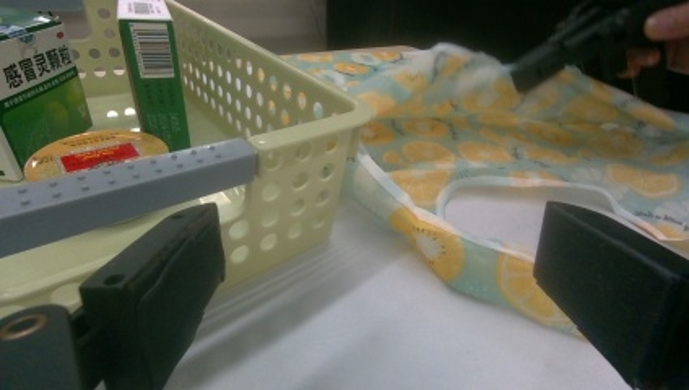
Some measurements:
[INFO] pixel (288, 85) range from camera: 20.1 cm
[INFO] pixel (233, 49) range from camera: 24.0 cm
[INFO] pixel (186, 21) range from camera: 28.8 cm
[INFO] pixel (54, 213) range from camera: 8.6 cm
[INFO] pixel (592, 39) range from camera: 26.1 cm
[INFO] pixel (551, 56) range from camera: 27.6 cm
